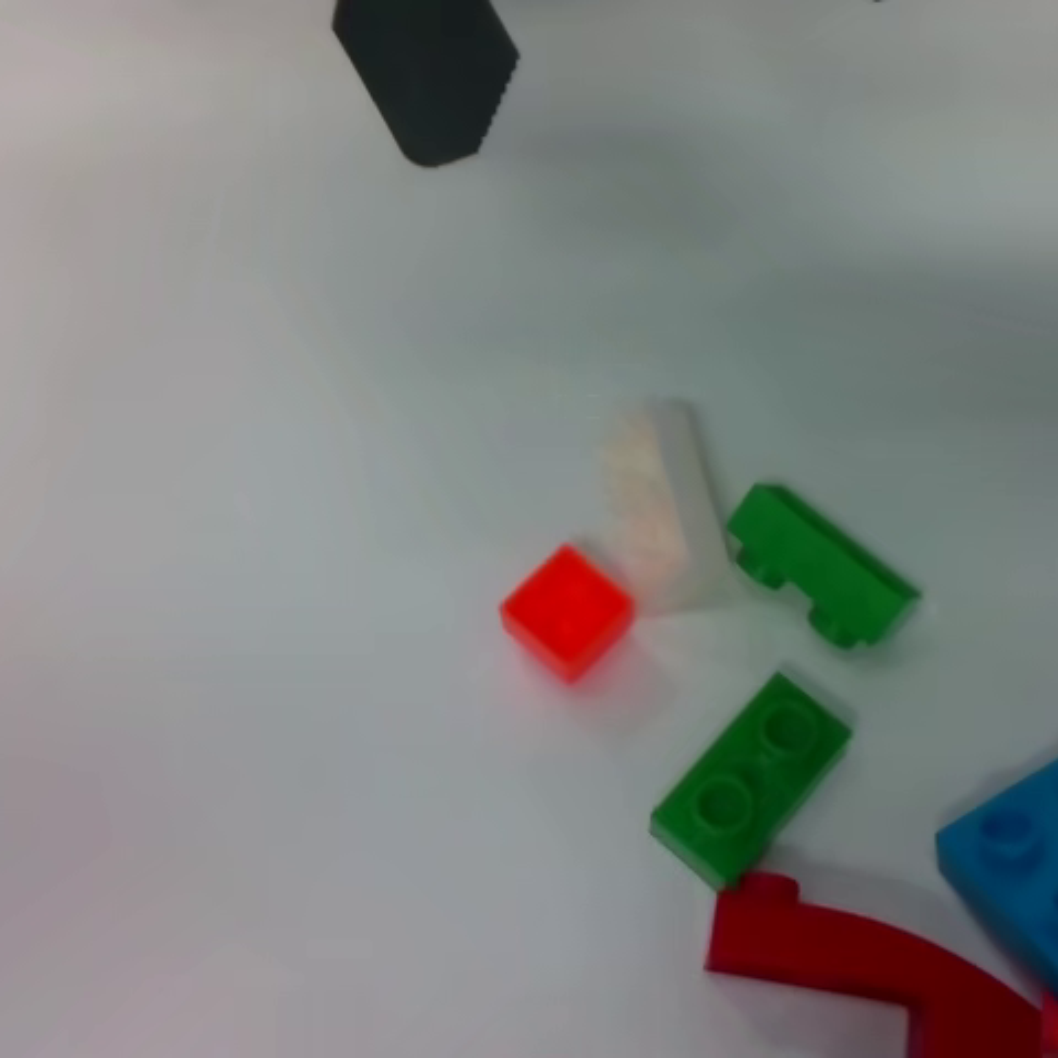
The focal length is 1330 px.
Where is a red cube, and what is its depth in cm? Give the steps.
Pixel: (567, 613)
Endpoints: (531, 651), (609, 573)
Apparent size = √((609 − 531)² + (651 − 573)²) = 110 px
Physical size ≈ 1.8 cm
Distance = focal length × physical size ÷ apparent size = 1330 × 1.8 ÷ 110 = 21.8 cm
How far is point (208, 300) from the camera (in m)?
0.254
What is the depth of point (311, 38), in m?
0.283
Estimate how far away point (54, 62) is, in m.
0.279
